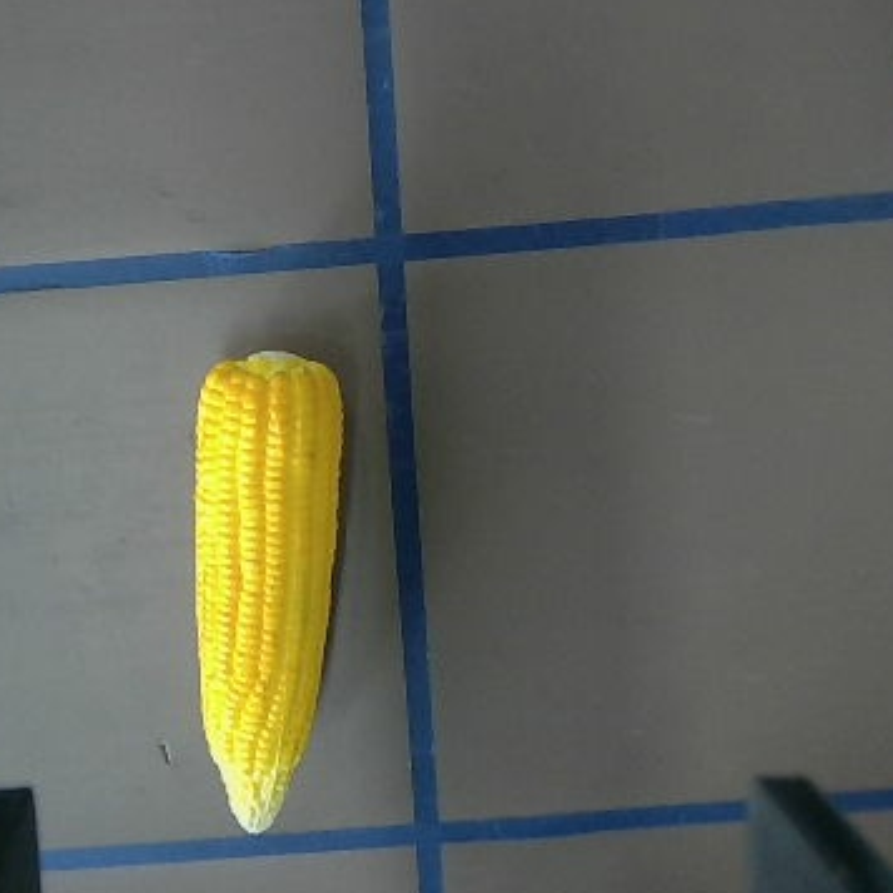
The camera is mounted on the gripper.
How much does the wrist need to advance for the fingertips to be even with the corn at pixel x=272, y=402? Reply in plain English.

The corn at pixel x=272, y=402 is 23.3 centimetres ahead.

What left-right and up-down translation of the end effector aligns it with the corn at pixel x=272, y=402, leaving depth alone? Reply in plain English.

Shift 2.0 centimetres left and 3.0 centimetres up.

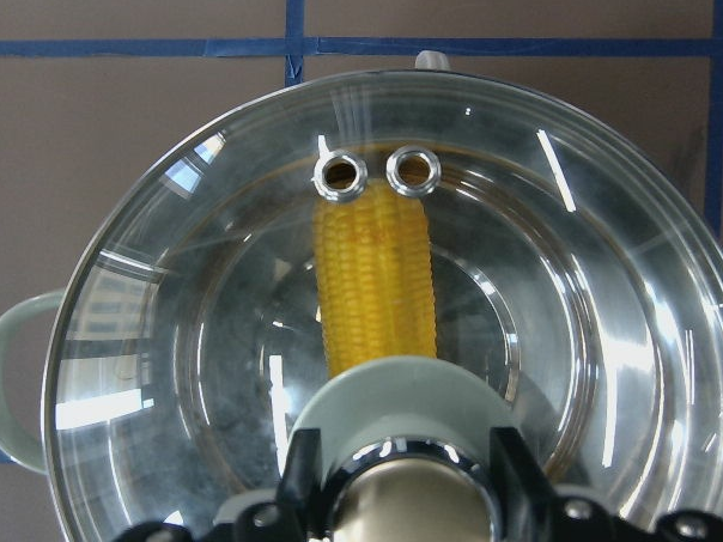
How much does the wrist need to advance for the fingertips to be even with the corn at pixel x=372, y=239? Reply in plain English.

The corn at pixel x=372, y=239 is 7.1 centimetres ahead.

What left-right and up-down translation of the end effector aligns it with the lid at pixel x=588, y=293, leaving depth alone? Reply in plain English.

Shift 8.5 centimetres right and 3.5 centimetres up.

